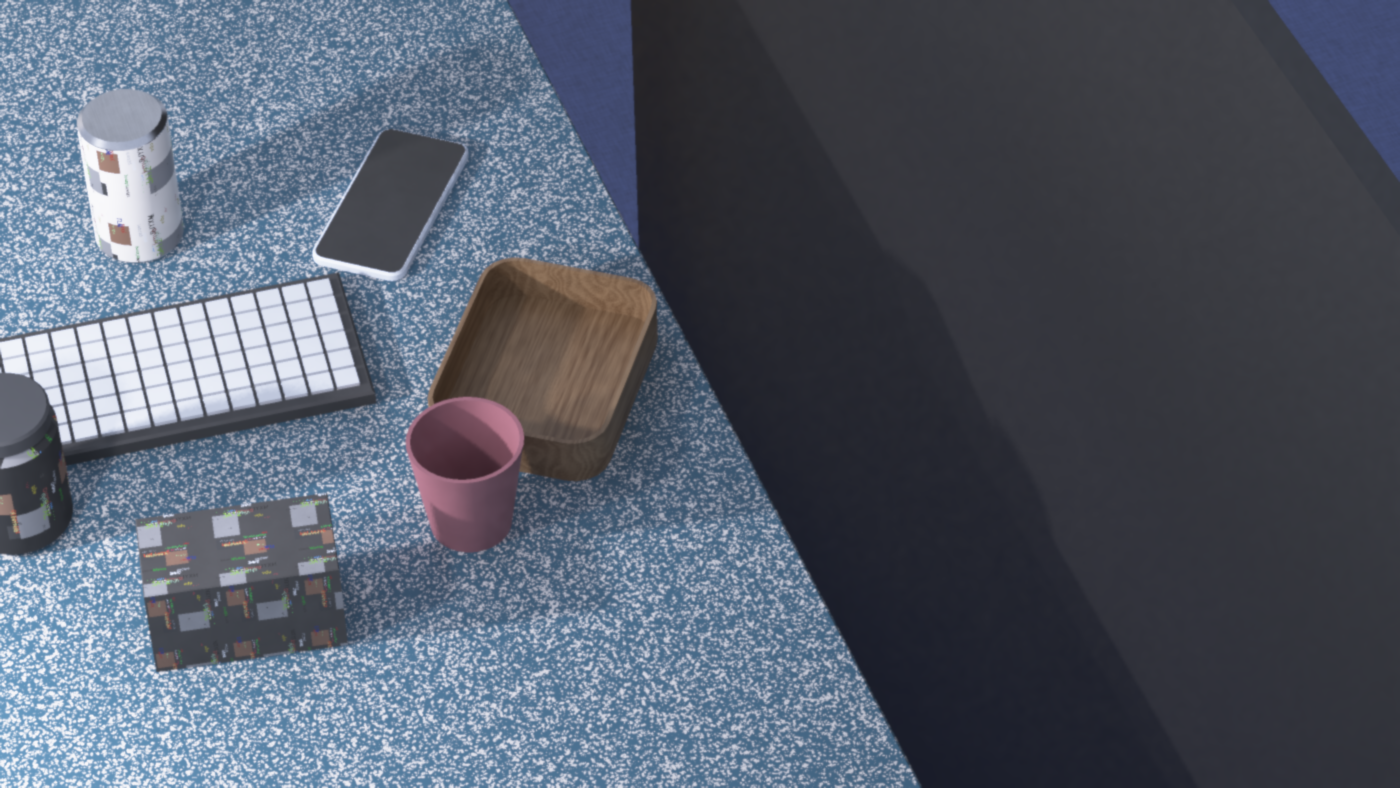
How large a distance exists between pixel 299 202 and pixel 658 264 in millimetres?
827

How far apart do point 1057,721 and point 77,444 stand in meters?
0.76

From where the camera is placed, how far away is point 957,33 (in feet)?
9.42

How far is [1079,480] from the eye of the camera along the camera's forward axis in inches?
113.27

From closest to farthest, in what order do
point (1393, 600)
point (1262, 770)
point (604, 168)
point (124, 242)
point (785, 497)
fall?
point (1393, 600) < point (1262, 770) < point (124, 242) < point (785, 497) < point (604, 168)

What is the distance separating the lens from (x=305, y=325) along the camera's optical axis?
9.824ft

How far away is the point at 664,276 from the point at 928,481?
2.329 feet

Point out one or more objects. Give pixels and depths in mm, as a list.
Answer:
- keyboard (197, 367): 2966 mm
- can (130, 175): 2998 mm

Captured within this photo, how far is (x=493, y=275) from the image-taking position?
300.8 cm

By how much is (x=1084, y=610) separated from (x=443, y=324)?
1.683 feet

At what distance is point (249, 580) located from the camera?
2.74 meters

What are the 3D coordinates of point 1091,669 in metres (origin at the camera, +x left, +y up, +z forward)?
(-0.283, -0.199, 2.964)

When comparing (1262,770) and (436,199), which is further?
(436,199)

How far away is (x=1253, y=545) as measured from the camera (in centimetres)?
258.6

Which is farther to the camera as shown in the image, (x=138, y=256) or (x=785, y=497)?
(x=785, y=497)

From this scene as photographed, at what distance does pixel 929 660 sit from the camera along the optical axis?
336.4 cm

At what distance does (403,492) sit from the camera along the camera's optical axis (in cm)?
290.1

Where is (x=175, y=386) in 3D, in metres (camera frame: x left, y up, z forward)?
(0.377, 0.005, 2.953)
